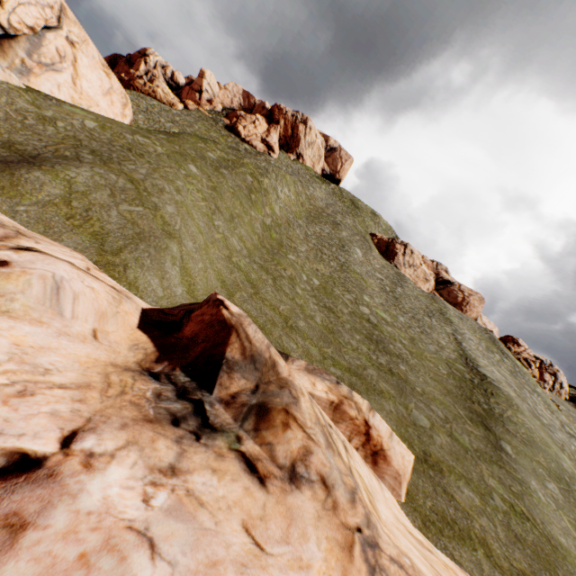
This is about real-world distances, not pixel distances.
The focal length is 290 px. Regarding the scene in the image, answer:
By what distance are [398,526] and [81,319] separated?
10086mm

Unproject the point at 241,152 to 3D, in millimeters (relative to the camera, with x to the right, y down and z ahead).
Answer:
(-9133, -26690, 56750)

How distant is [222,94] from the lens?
70938 mm

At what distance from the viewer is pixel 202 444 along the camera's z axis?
607cm

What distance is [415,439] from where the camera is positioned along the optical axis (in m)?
14.8

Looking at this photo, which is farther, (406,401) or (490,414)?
(490,414)

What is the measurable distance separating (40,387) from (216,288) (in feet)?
35.0

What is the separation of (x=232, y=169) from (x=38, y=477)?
3114cm

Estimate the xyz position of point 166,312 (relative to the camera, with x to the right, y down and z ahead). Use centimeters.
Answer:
(-474, 97, 1127)

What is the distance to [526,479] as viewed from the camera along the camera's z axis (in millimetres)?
16203

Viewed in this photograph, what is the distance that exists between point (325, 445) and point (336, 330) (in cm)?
1496

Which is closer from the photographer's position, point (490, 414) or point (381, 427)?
point (381, 427)

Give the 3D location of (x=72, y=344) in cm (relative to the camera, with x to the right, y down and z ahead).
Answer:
(-529, 138, 706)

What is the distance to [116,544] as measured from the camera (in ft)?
11.0

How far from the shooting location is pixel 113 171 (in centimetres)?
1512

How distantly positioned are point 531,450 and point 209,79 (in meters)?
83.5

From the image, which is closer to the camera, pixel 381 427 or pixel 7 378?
pixel 7 378

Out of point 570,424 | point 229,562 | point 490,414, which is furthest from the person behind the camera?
point 570,424

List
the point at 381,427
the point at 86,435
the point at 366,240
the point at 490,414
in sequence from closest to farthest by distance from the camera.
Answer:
the point at 86,435
the point at 381,427
the point at 490,414
the point at 366,240

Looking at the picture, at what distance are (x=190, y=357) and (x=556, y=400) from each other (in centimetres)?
5519

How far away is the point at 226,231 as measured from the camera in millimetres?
21609

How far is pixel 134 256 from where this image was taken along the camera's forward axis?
39.9ft

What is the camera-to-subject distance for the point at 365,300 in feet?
102
